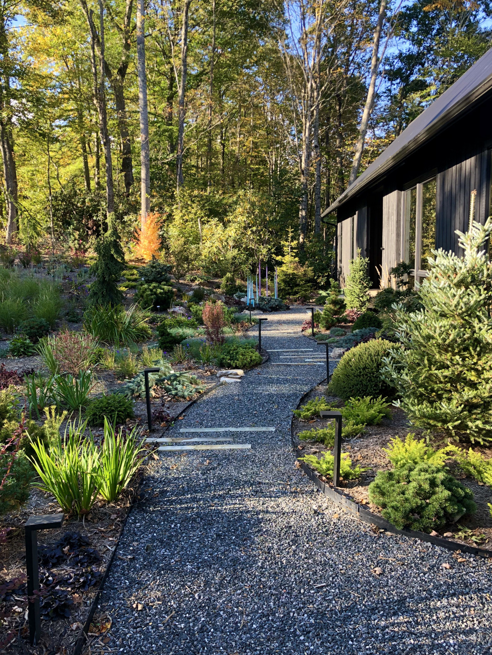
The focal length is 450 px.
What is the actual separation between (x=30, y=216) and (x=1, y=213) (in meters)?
6.13

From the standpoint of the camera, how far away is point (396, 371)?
403cm

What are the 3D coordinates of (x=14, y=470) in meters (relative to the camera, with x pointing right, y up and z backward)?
(-1.34, -0.83, -2.61)

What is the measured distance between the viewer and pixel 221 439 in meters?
4.31

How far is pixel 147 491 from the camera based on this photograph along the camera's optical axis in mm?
3363

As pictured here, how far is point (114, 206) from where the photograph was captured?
714 inches

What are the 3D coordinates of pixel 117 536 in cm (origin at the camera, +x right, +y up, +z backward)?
(-79, -129, -278)

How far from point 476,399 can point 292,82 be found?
1921 cm

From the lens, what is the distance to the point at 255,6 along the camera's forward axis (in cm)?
2088

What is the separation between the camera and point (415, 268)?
341 inches

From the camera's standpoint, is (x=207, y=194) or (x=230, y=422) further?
(x=207, y=194)

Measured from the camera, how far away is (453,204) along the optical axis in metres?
6.65

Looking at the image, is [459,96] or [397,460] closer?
[397,460]

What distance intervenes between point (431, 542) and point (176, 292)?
33.8 feet

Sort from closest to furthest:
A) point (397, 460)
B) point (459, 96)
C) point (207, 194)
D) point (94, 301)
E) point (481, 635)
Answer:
point (481, 635) < point (397, 460) < point (459, 96) < point (94, 301) < point (207, 194)

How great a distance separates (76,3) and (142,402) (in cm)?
2014

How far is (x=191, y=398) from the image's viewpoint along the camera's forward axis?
18.3 ft

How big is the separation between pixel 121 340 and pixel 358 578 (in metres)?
5.93

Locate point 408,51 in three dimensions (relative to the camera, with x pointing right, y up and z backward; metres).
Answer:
(9.82, 16.71, -27.27)

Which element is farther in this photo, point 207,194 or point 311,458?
point 207,194

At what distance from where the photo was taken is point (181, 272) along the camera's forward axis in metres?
14.8

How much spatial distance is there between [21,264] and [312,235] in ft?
38.1

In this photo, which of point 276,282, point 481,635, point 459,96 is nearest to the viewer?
point 481,635
